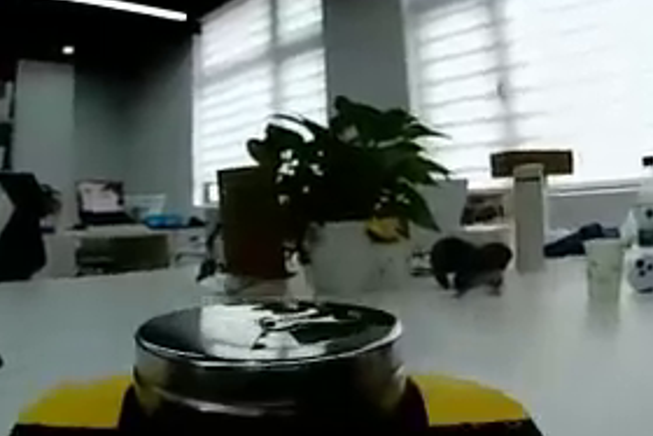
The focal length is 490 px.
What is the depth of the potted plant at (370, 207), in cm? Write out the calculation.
True span ≈ 34.1 cm
Opposite edges: (331, 115), (400, 279)
Apparent span = √((400 - 331)² + (279 - 115)²) = 178 px
Distance = focal length · true span / apparent span = 490 · 34.1 / 178 = 93.9 cm
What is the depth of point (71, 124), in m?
5.071
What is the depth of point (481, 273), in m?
0.730
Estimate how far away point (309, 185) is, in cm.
93.2
